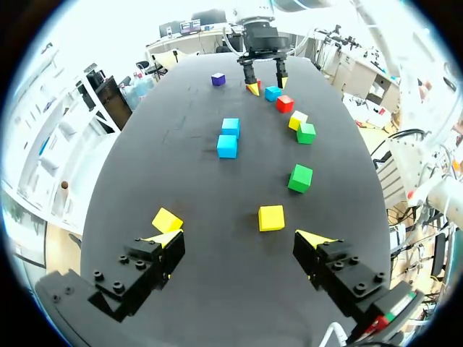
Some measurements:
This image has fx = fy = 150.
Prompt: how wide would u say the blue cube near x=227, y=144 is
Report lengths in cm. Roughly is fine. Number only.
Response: 3

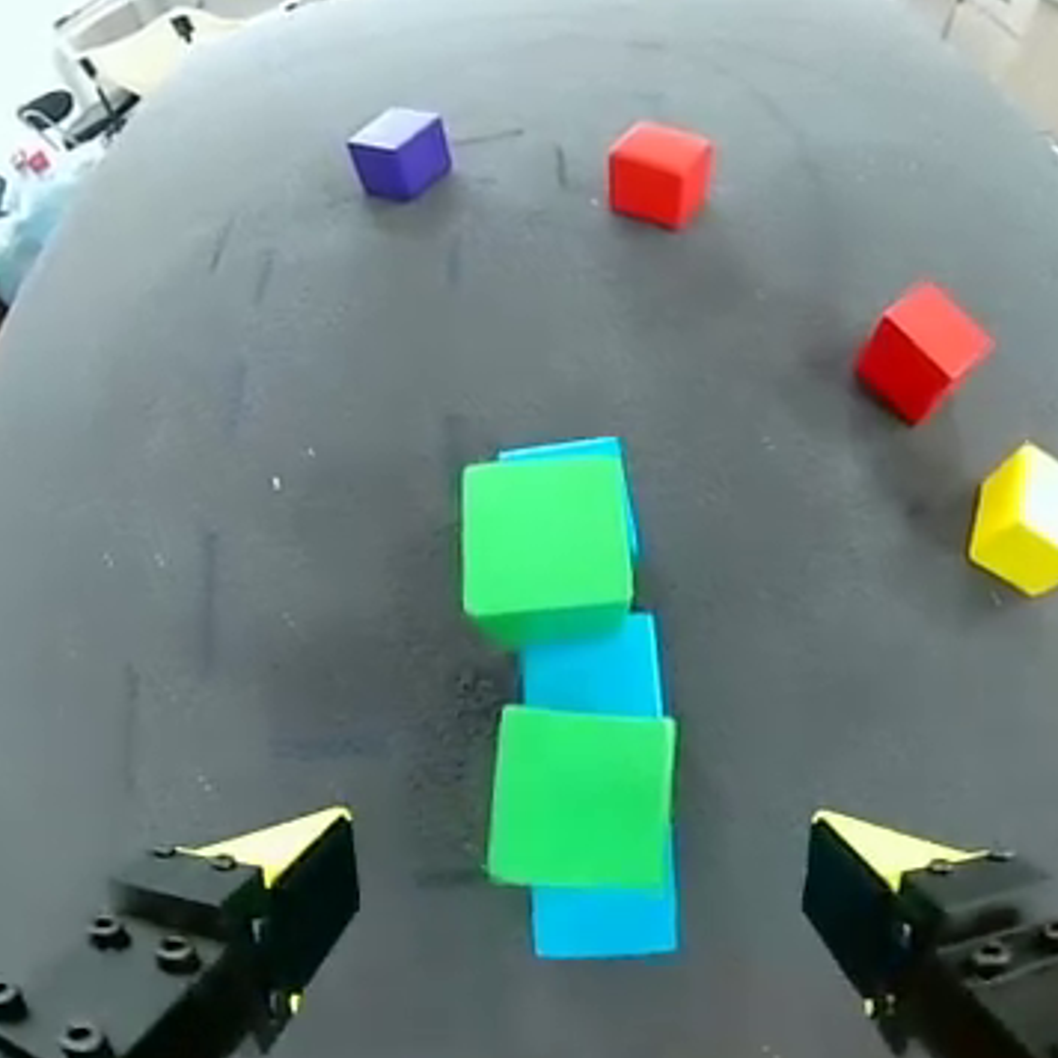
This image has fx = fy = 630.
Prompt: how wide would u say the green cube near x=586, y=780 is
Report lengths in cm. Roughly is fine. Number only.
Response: 3

